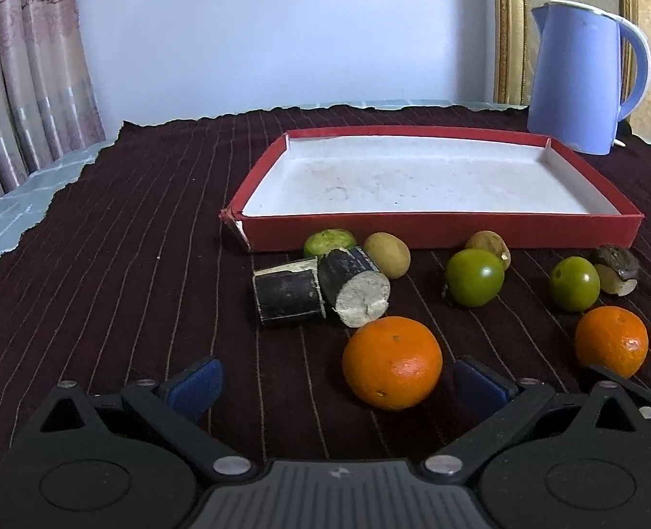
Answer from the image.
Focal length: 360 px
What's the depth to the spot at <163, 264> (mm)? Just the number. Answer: 254
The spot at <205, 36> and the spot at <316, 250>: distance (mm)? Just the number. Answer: 926
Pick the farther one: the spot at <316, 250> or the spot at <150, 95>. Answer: spot at <150, 95>
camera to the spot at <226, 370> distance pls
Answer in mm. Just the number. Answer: 173
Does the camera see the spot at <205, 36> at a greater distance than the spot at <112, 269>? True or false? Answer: True.
